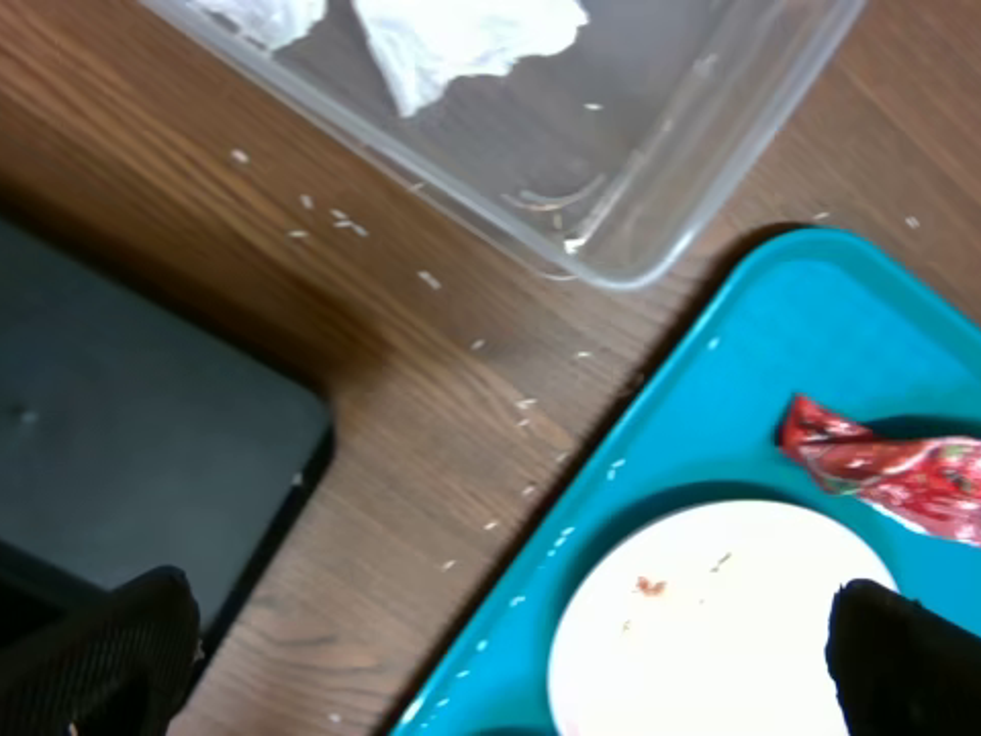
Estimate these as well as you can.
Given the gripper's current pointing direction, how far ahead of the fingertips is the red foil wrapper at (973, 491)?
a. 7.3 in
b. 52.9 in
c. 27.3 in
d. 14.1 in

a. 7.3 in

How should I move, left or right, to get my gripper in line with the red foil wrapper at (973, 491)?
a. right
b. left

a. right

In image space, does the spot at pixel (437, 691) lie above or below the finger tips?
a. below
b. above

a. below

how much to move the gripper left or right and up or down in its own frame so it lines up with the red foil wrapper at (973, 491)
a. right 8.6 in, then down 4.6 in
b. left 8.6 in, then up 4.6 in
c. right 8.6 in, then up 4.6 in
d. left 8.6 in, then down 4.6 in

a. right 8.6 in, then down 4.6 in

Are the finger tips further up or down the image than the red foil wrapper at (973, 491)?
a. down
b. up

a. down

